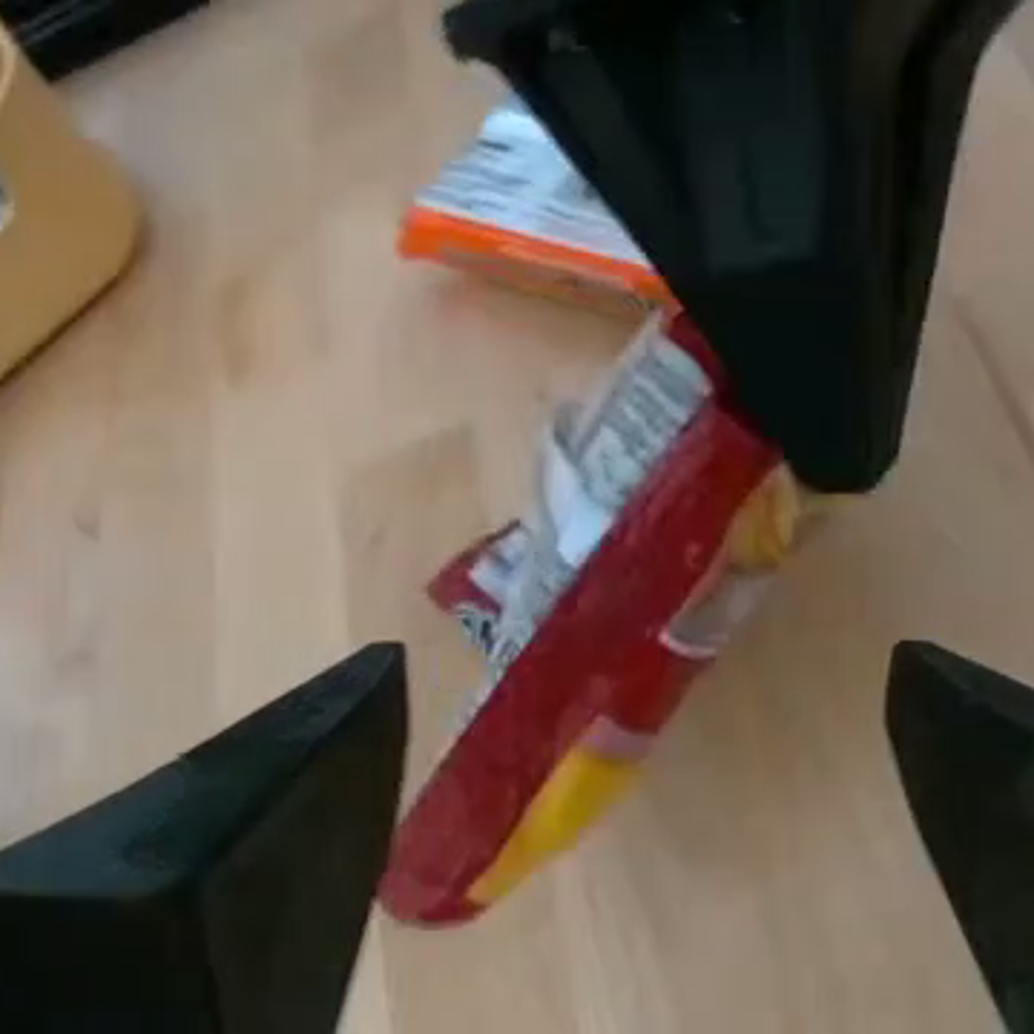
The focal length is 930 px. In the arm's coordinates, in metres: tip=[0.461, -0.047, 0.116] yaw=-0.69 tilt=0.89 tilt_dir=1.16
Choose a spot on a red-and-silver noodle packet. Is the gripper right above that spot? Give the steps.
Red-and-silver noodle packet: at (607, 616)
Where the gripper would land: (802, 839)
Offset right in the image ≈ -0.012 m
Offset up in the image ≈ 0.017 m
Image right, in the arm's axes = (cos(yaw), sin(yaw)) = (cos(-0.69), sin(-0.69)) = (0.771, -0.637)
Image up, in the arm's axes = (-sin(yaw), cos(yaw)) = (0.637, 0.771)
Move = offset right × image right + offset up × image up = -0.012 × (0.771, -0.637) + 0.017 × (0.637, 0.771) = (0.002, 0.021) m
Goal = tip + move = (0.461, -0.047) + (0.002, 0.021) = (0.463, -0.026) m
Length of the move = √(0.002² + 0.021²) = 0.021 m
Lined up (within 0.02 m)? 0.021 ≥ 0.02, so no
